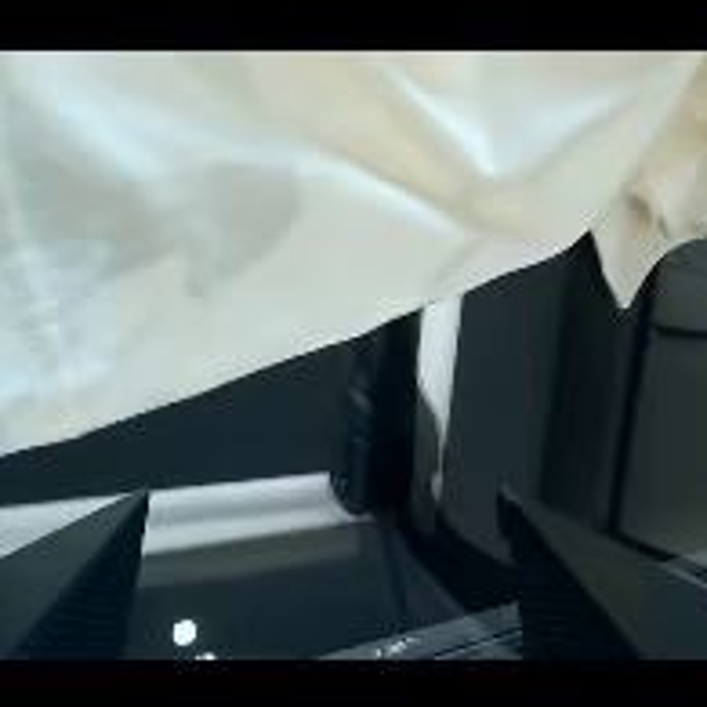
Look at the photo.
How far does the surface at (270, 193) lie from the point of view of this shot? Answer: Maybe 24.4 cm.
How far into the scene is the surface at (284, 186), counting from the camera? Answer: 24.6 cm or so.
What depth does the camera see the surface at (121, 179) at? Answer: It's roughly 21.8 cm from the lens.
Are the camera and the surface at (291, 204) separated by more than 10 cm? Answer yes or no. Answer: Yes
Please identify which of the surface at (335, 241) and the surface at (139, 183) is nearest the camera. Answer: I'd say the surface at (139, 183).
What is the depth value of the surface at (302, 237)? Answer: I'd estimate 25.2 cm.
